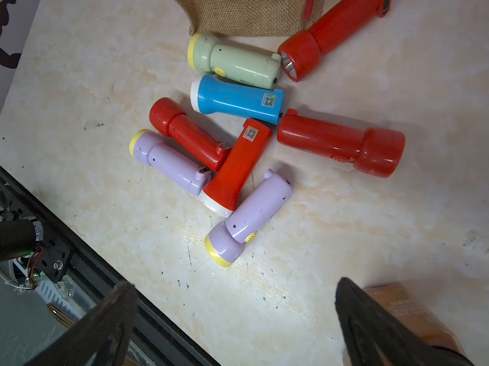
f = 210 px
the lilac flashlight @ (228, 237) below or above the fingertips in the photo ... above
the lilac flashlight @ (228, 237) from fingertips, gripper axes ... 0.011m left, 0.080m down, 0.124m forward
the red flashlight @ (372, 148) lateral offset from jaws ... 0.132m right
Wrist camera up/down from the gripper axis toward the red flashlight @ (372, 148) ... up
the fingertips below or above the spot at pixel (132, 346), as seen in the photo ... above
